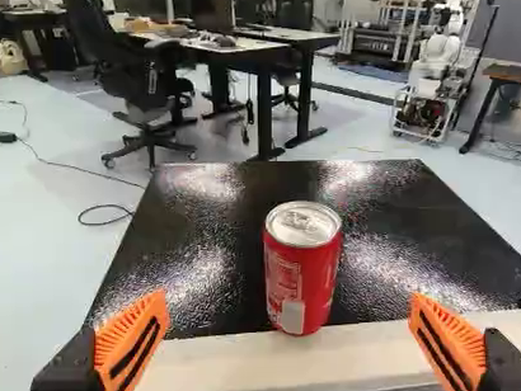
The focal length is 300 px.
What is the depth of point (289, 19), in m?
2.458
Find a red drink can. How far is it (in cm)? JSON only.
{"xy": [303, 274], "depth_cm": 21.6}
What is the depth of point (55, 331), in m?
1.109
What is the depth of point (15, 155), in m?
2.199
